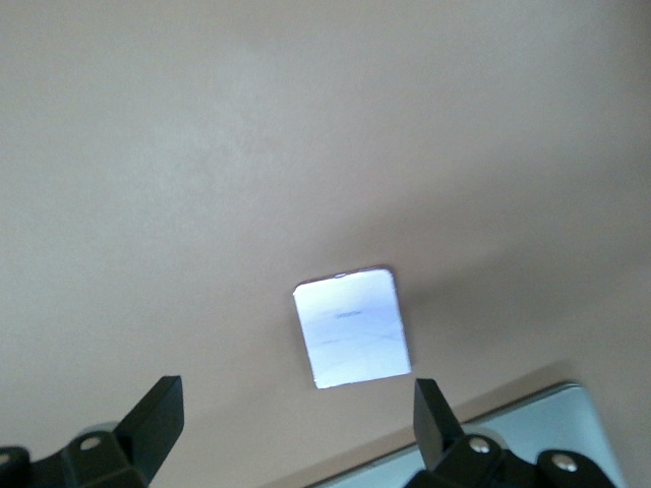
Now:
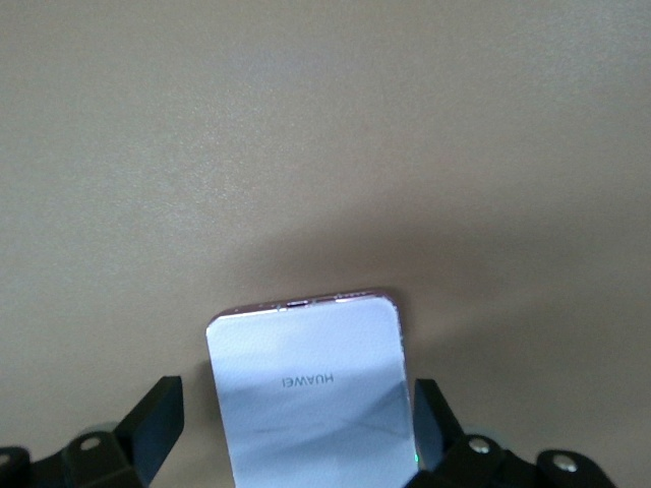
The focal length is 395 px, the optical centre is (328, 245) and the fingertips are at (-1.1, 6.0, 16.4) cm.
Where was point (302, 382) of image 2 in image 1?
[345, 315]
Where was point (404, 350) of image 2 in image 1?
[399, 297]
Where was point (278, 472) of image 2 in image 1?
[335, 363]
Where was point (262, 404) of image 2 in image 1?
[325, 328]
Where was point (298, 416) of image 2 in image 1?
[344, 333]
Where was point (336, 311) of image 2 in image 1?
[358, 279]
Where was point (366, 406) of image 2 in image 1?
[379, 325]
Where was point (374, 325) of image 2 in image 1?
[380, 284]
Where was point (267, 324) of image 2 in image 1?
[326, 286]
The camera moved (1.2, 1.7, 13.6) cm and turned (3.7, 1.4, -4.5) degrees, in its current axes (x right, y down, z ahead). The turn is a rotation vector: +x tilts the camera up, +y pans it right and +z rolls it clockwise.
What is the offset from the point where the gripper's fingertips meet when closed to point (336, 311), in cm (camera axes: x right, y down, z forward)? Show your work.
Same point in image 1: (358, 279)
Lens distortion: small, but the shift is too small to rely on once the turn is undone
Depth ≈ 14.9 cm
Right of the camera = (x − centre x) × depth ÷ focal length = (336 − 328) × 14.9 ÷ 395 = 0.3 cm
Down from the camera = (y − centre y) × depth ÷ focal length = (311 − 245) × 14.9 ÷ 395 = 2.5 cm
Offset = (right, down, depth) − fingertips = (0.3, 2.5, 14.9) − (-1.1, 6.0, 16.4) = (1.4, -3.5, -1.5) cm
Would the fingertips close on that exact spot? no
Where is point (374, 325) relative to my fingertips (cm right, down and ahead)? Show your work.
Same point in image 1: (380, 284)
Lens distortion: small, but the shift is too small to rely on once the turn is undone
Depth ≈ 14.9 cm
Right of the camera = (x − centre x) × depth ÷ focal length = (374 − 328) × 14.9 ÷ 395 = 1.7 cm
Down from the camera = (y − centre y) × depth ÷ focal length = (325 − 245) × 14.9 ÷ 395 = 3.0 cm
Offset = (right, down, depth) − fingertips = (1.7, 3.0, 14.9) − (-1.1, 6.0, 16.4) = (2.8, -3.0, -1.5) cm
Would the fingertips close on that exact spot? no
